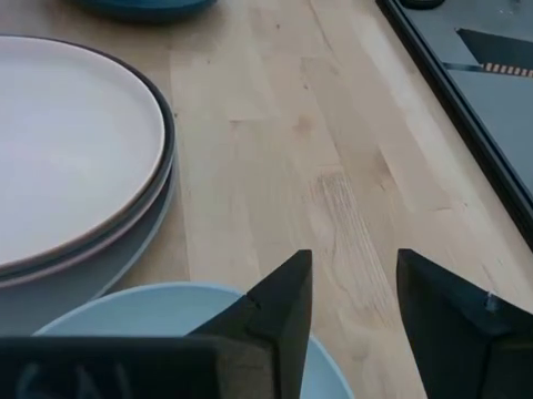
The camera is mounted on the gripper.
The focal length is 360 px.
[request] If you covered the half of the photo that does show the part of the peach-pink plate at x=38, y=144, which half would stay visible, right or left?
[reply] Right
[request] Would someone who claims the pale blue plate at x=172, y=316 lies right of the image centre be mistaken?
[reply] Yes
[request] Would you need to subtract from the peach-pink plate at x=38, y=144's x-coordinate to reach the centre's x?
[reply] No
